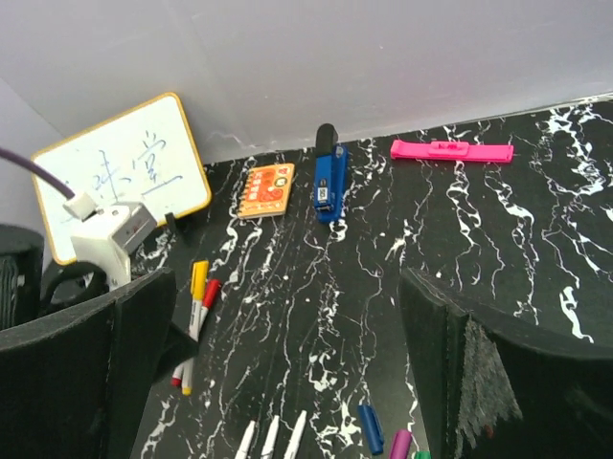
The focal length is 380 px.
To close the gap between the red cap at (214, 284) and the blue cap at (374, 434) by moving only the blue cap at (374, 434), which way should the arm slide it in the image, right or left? left
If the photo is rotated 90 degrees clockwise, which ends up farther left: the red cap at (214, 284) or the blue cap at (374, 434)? the blue cap
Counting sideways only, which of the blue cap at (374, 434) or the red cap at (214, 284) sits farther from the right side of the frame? the red cap
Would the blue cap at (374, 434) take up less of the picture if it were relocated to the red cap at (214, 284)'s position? yes
